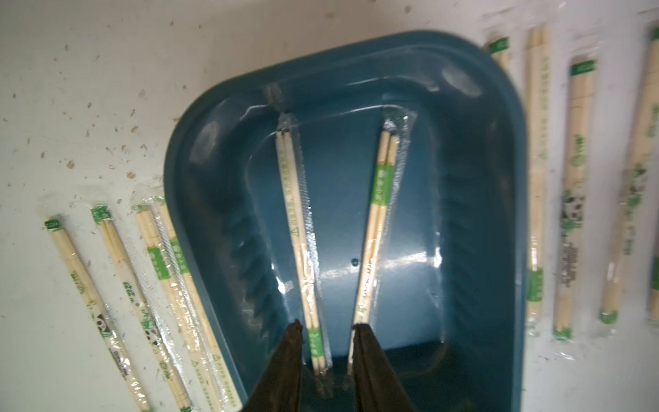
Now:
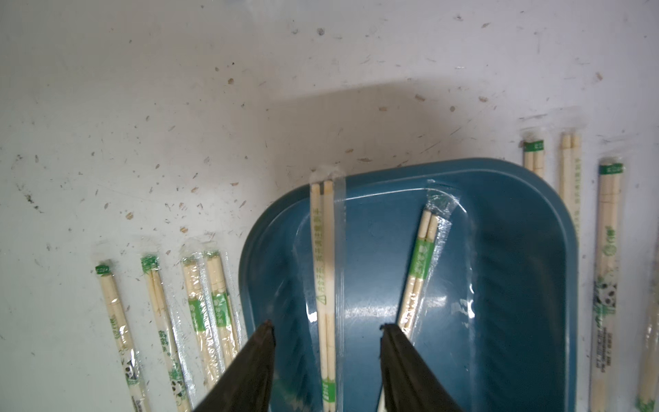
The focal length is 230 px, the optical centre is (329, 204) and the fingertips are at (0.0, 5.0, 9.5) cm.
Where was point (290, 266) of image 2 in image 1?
[245, 202]
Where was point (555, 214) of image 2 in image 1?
[502, 95]
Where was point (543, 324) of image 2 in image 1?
[501, 232]
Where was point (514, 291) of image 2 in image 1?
[474, 205]
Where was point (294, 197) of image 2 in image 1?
[221, 92]
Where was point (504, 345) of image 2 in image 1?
[469, 268]
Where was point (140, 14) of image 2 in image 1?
out of view
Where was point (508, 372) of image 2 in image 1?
[472, 291]
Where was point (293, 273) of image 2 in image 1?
[249, 210]
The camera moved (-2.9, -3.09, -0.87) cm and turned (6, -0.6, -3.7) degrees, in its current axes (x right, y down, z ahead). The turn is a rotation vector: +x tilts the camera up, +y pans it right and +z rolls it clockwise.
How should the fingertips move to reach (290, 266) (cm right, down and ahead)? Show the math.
In image 1: (245, 202)
Lens distortion: small, but non-square pixels can throw off triangulation
Estimated depth ≈ 17.2 cm
Right of the camera ≈ -2.9 cm
Down from the camera ≈ 4.3 cm
Offset = (right, down, depth) - fingertips = (-2.9, 4.3, 17.2) - (0.0, 5.0, 9.5) = (-2.9, -0.7, 7.7) cm
Between the fingers? no
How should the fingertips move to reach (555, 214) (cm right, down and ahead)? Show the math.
In image 1: (502, 95)
Lens distortion: small, but non-square pixels can throw off triangulation
Estimated depth ≈ 10.4 cm
Right of the camera = (x - centre x) × depth / focal length = (555 - 329) × 10.4 / 230 = 10.2 cm
Down from the camera = (y - centre y) × depth / focal length = (214 - 204) × 10.4 / 230 = 0.5 cm
Offset = (right, down, depth) - fingertips = (10.2, 0.5, 10.4) - (0.0, 5.0, 9.5) = (10.2, -4.5, 0.9) cm
Between the fingers? no
